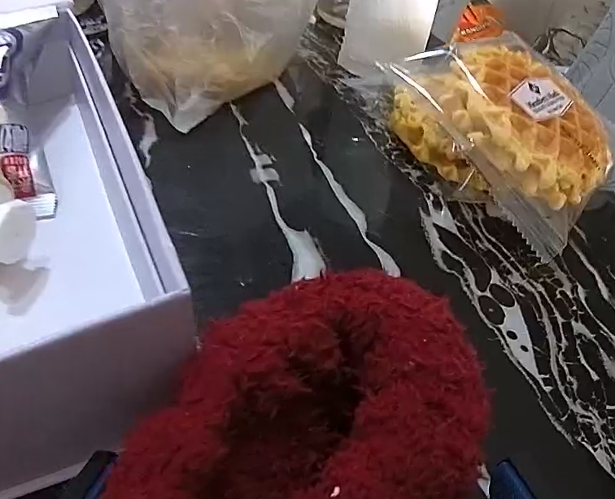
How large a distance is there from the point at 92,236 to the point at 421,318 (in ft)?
0.435

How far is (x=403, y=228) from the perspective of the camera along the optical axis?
209 mm

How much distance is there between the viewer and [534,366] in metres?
0.166

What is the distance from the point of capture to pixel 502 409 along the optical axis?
5.97 inches

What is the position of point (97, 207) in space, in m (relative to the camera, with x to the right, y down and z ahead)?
(-0.087, -0.019, 0.195)

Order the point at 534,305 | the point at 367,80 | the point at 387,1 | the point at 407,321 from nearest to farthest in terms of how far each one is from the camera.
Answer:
1. the point at 407,321
2. the point at 534,305
3. the point at 387,1
4. the point at 367,80

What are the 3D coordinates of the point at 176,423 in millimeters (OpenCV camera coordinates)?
(-27, 34, 94)

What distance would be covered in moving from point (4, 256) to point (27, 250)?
0.45 inches

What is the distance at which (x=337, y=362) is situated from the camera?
11.1cm

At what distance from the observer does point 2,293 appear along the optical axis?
159mm

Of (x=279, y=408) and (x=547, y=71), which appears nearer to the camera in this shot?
(x=279, y=408)

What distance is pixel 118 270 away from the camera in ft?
0.563

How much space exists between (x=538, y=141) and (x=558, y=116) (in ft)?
0.075

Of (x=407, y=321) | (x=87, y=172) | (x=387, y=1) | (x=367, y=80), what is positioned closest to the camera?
(x=407, y=321)

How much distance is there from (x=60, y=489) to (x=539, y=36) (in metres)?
2.247

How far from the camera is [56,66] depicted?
236 mm

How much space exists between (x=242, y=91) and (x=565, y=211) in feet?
0.569

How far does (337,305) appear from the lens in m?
0.116

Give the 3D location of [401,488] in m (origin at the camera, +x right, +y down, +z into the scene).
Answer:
(0.018, 0.044, 0.084)

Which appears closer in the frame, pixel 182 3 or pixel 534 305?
pixel 534 305

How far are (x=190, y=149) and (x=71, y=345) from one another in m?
0.160

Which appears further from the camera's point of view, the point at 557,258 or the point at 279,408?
the point at 557,258

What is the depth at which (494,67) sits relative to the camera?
0.212 meters
